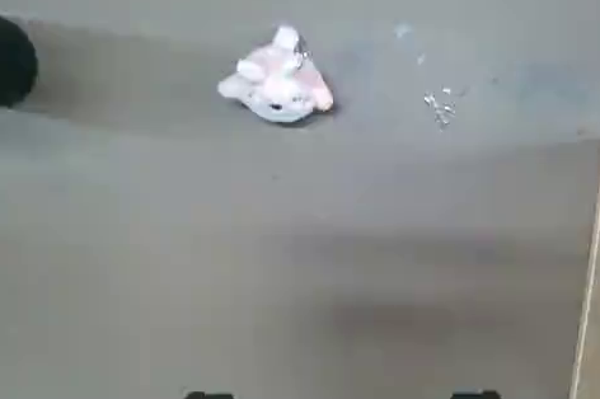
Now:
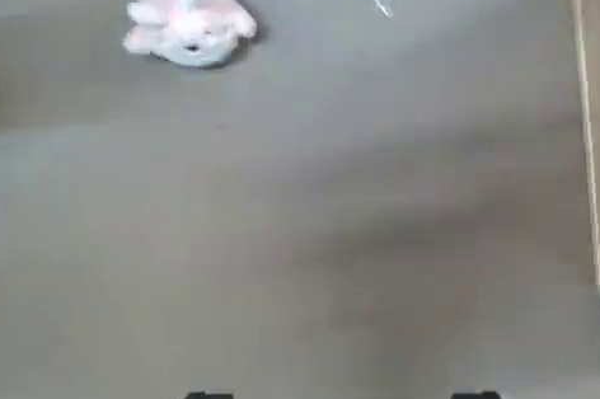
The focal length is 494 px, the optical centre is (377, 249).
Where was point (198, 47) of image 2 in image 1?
[281, 108]
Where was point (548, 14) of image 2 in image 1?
[581, 164]
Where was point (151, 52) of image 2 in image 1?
[238, 100]
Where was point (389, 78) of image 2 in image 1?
[432, 178]
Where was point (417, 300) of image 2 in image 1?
[400, 381]
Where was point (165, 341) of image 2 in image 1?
[154, 353]
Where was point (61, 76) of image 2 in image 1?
[151, 95]
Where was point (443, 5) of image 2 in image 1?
[494, 132]
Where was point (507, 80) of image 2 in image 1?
[533, 209]
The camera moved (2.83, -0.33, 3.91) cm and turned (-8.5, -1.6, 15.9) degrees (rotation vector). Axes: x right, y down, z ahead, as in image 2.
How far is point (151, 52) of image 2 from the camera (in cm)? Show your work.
Same point in image 1: (238, 100)
Lens distortion: small
With the camera's turn undone = (238, 100) rotated by (8.5, 1.6, -15.9) degrees = (199, 63)
Shift in x = 199 - 151 = 48 px
Pixels from centre = 199 - 377 = -178 px
Depth = (focal length · move right - pixels from centre · move ahead) / shift = (494 · 2.83 - (-178) · 3.91) / 48 = (1398.02 - (-695.98)) / 48 = 2094 / 48 = 43.6 cm
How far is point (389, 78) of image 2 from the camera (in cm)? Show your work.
Same point in image 1: (432, 178)
Lens distortion: small
With the camera's turn undone = (432, 178) rotated by (8.5, 1.6, -15.9) degrees = (415, 87)
Shift in x = 415 - 389 = 26 px
Pixels from centre = 415 - 377 = 38 px
Depth = (focal length · move right - pixels from centre · move ahead) / shift = (494 · 2.83 - 38 · 3.91) / 26 = (1398.02 - 148.58) / 26 = 1249.44 / 26 = 48.1 cm
